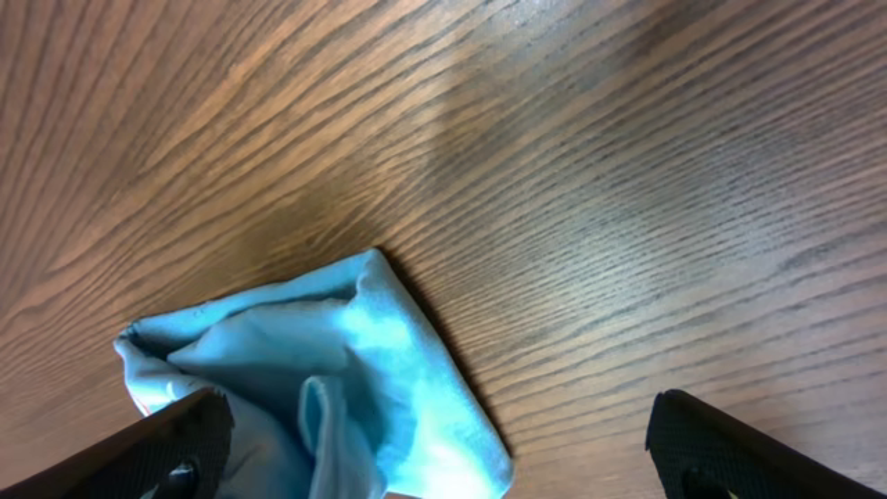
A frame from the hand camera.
Approach-axis distance from fingertips to the cloth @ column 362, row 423, please. Report lengths in m.
=> 0.100 m.
Lateral shift needed to align the end effector with the cloth? Report lengths in m.
=> 0.040 m to the left.
how about the cloth, up or down from the tool axis in the gripper cam?
=> Down.
